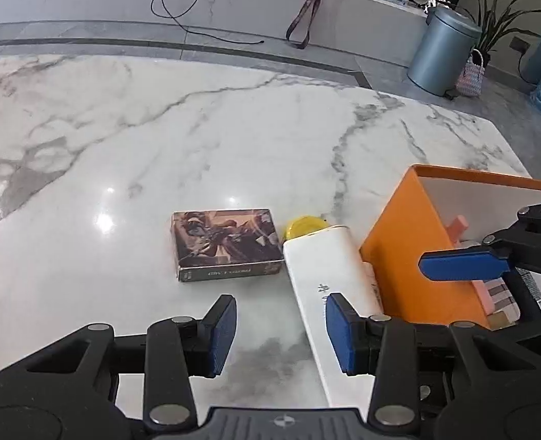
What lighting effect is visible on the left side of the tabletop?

A bright reflected glare spot

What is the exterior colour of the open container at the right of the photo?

Orange

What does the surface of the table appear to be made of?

Marble or a marble-look material

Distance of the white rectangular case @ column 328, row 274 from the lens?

0.282 m

